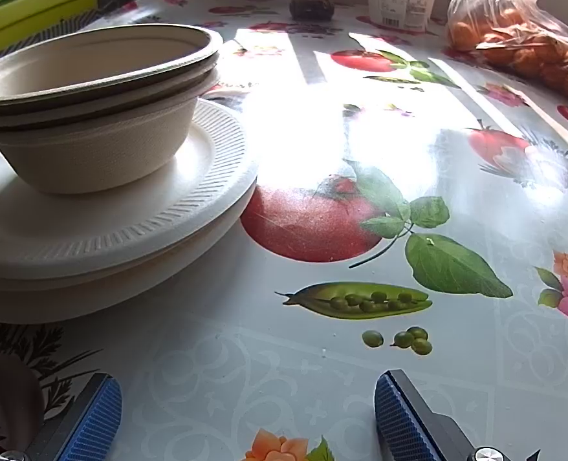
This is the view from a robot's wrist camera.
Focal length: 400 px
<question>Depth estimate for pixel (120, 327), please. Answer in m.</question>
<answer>approximately 0.137 meters</answer>
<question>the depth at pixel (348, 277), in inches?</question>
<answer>approximately 6.2 inches</answer>
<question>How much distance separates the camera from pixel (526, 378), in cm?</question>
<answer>approximately 12.2 centimeters</answer>
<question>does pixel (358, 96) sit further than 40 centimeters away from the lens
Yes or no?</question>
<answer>no</answer>
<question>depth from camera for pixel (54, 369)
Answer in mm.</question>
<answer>approximately 121 millimeters</answer>
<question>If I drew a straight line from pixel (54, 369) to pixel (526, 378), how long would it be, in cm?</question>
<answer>approximately 17.6 centimeters</answer>
